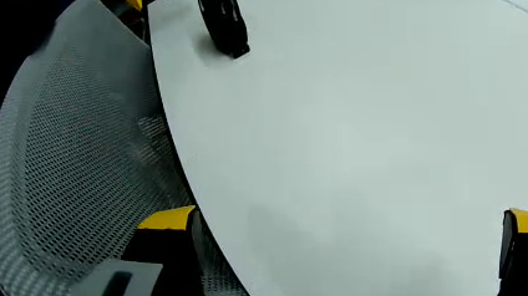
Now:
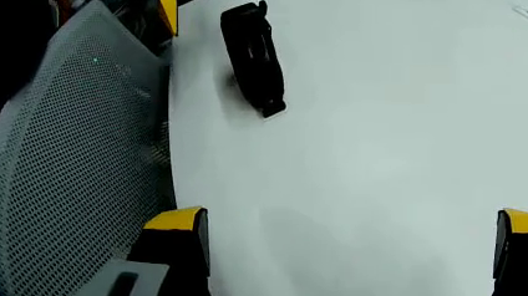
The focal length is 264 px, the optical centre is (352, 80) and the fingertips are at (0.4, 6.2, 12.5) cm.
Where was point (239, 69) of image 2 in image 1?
[212, 28]
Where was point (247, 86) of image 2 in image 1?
[220, 40]
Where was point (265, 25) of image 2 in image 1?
out of view
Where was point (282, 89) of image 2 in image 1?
[246, 39]
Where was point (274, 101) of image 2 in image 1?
[241, 47]
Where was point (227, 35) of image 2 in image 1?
[204, 4]
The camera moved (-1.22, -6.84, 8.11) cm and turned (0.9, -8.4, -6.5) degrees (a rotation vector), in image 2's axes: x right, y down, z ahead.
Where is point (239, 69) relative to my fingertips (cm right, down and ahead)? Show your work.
Same point in image 1: (212, 28)
Lens distortion: too large to triangulate
Depth by eye ~ 24.4 cm
Right of the camera ~ -11.2 cm
Down from the camera ~ -1.1 cm
Offset = (right, down, depth) - fingertips = (-11.2, -1.1, 24.4) - (0.4, 6.2, 12.5) = (-11.6, -7.3, 11.9) cm
Would closing now pinch that exact spot? no
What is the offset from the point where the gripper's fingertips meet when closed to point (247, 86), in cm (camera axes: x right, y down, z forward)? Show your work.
Same point in image 1: (220, 40)
Lens distortion: too large to triangulate
Depth by eye ~ 24.7 cm
Right of the camera ~ -10.5 cm
Down from the camera ~ 0.6 cm
Offset = (right, down, depth) - fingertips = (-10.5, 0.6, 24.7) - (0.4, 6.2, 12.5) = (-10.9, -5.6, 12.2) cm
Would closing now pinch that exact spot? no
